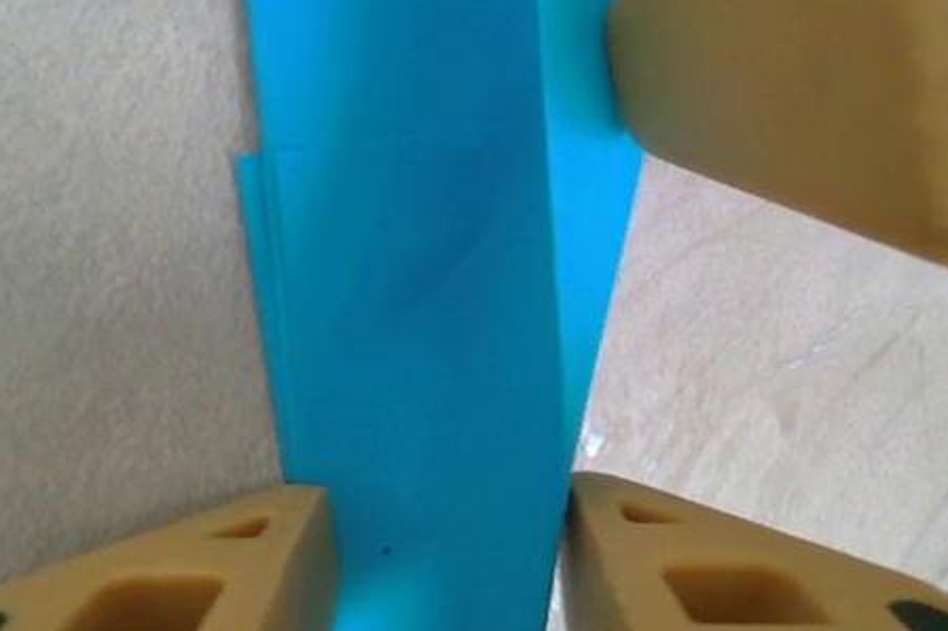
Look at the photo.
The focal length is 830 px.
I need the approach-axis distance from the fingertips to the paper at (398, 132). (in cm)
1.4 centimetres

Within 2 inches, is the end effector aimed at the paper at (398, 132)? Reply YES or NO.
YES

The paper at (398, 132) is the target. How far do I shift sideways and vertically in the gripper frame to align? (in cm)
left by 0.4 centimetres and up by 4.0 centimetres

